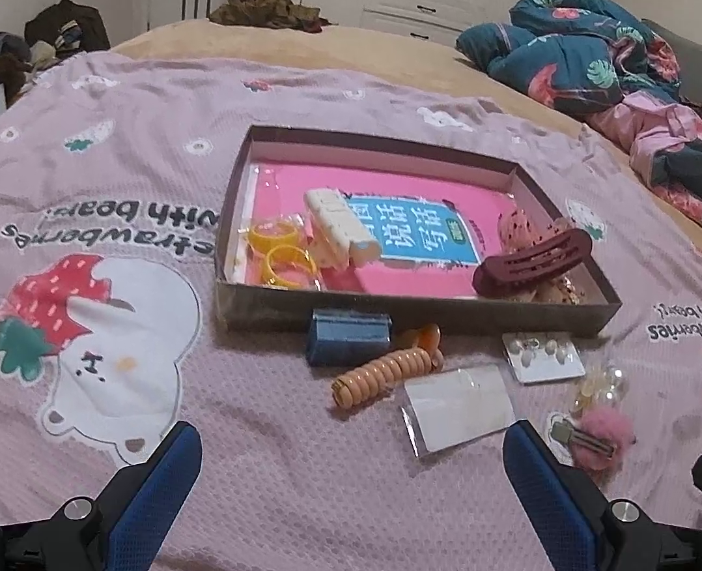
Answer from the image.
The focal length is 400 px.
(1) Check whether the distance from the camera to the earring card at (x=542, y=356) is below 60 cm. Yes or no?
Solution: yes
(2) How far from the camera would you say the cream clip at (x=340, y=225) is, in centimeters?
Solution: 26.4 cm
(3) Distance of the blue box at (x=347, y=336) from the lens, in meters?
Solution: 0.213 m
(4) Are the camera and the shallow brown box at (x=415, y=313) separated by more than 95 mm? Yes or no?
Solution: yes
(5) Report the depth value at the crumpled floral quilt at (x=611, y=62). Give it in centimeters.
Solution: 87.6 cm
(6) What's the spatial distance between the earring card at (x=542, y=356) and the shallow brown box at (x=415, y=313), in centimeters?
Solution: 10.4 cm
